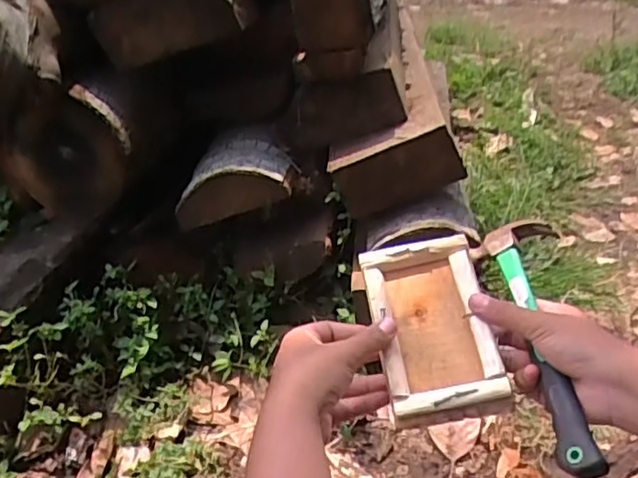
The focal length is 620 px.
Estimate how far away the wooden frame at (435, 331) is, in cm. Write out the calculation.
Edge pixels: (417, 241), (458, 420)
Physical size ≈ 15.9 cm
Size in the image = √((458 - 417)² + (420 - 241)²) = 184 px
Distance from the camera = focal length × physical size / size in the image = 620 × 15.9 / 184 = 53.6 cm
